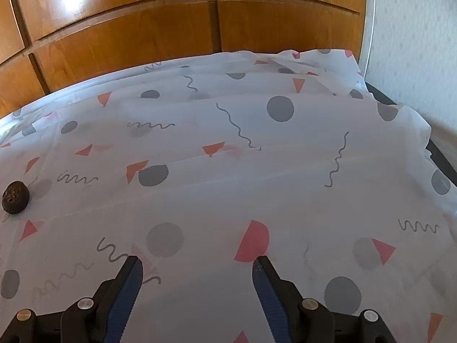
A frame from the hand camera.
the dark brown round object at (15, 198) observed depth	19.9 centimeters
